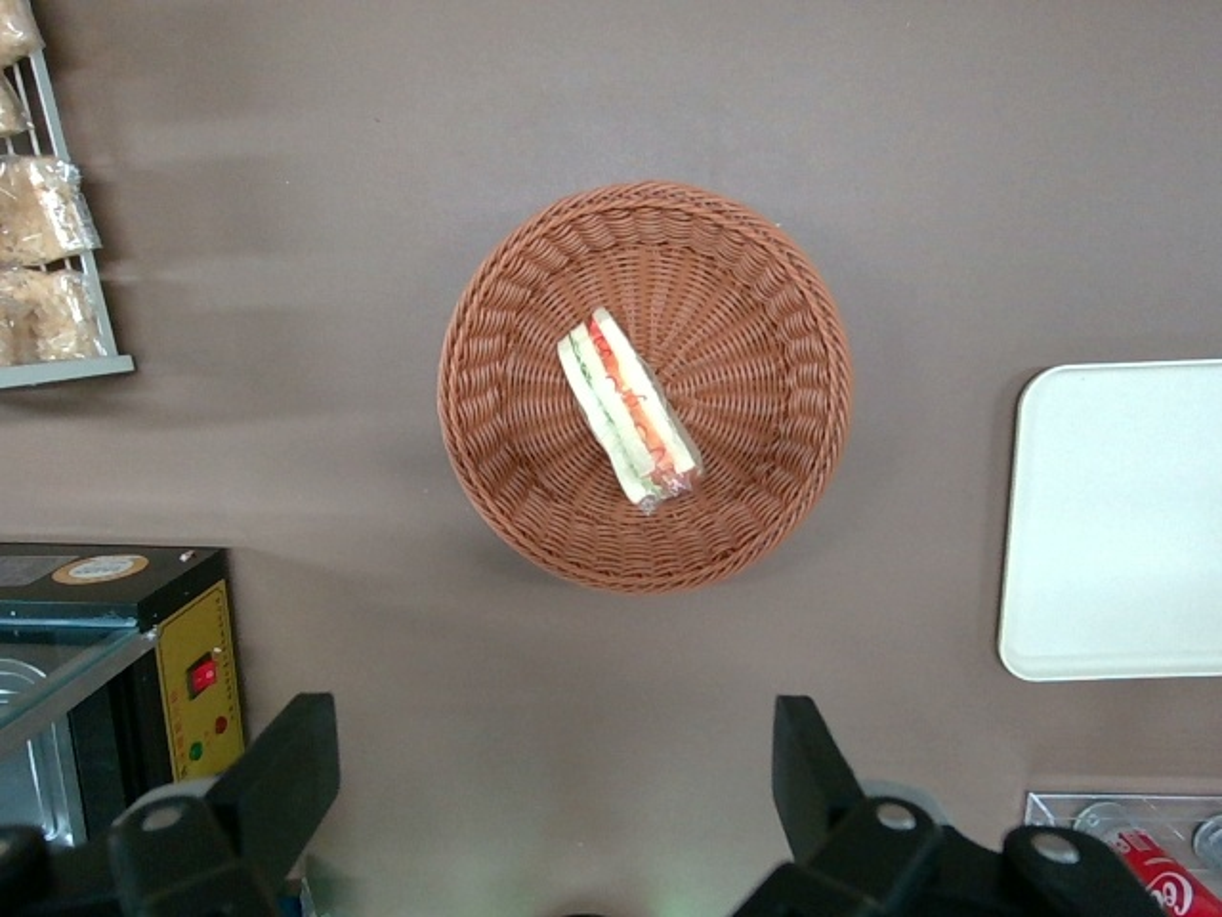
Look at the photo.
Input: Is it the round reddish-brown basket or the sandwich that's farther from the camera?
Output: the round reddish-brown basket
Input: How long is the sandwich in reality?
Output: 0.136 m
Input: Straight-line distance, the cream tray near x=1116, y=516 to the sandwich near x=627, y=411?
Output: 0.419 m
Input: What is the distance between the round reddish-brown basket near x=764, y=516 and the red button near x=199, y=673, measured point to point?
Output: 0.451 m
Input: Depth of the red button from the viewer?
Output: 0.570 m
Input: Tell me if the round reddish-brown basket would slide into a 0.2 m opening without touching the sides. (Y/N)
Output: N
